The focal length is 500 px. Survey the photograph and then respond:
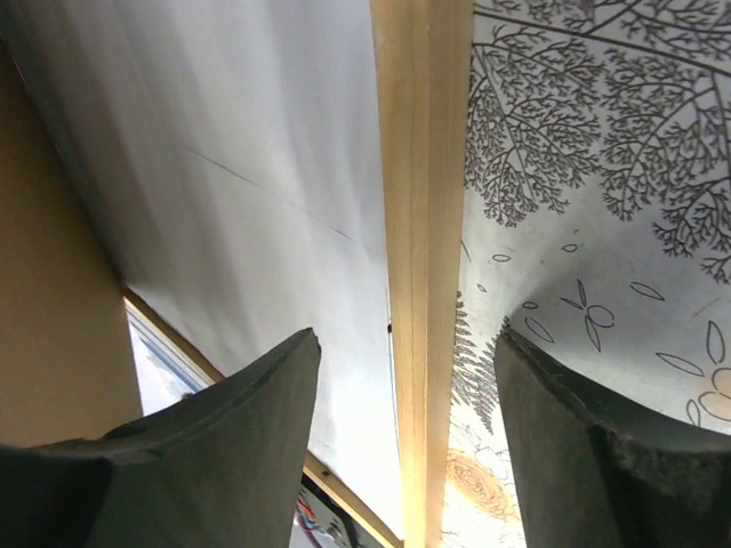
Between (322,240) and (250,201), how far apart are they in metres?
0.048

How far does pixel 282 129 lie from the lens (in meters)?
0.175

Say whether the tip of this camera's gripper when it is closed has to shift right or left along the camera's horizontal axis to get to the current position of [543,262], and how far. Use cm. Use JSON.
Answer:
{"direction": "right", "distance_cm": 3.2}

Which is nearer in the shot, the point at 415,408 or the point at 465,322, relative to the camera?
the point at 465,322

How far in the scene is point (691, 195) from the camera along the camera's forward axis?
8.8 cm

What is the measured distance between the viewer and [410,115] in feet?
0.384

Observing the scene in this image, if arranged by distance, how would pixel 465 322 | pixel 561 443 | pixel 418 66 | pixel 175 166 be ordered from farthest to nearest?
pixel 175 166, pixel 465 322, pixel 418 66, pixel 561 443

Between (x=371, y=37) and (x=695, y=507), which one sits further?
(x=371, y=37)

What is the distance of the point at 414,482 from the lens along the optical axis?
227mm

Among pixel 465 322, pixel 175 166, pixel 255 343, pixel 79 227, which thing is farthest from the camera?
pixel 79 227

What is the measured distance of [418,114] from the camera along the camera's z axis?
116 mm

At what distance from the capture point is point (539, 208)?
11.4 centimetres

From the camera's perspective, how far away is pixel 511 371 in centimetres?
12.5

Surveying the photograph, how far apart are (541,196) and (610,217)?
1.7cm

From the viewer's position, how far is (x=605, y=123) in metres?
0.093

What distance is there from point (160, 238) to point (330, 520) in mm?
266

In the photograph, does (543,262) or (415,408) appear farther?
(415,408)

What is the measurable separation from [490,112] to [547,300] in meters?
0.051

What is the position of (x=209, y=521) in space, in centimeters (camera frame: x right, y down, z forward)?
(-2.2, 3.5, 7.1)

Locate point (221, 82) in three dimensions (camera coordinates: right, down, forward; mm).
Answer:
(-53, -71, 189)

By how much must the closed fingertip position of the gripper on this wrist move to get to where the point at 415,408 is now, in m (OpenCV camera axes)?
(0.007, 0.031, 0.039)

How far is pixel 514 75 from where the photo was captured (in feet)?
0.335

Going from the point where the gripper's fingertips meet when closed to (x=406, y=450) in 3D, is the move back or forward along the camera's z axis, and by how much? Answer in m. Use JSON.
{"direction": "forward", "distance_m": 0.063}

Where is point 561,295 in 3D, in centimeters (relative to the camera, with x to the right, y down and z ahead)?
(5.0, 0.5, 12.3)

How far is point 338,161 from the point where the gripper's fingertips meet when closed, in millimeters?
60

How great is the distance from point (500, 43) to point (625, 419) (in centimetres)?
7.7

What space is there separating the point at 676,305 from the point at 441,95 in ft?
0.230
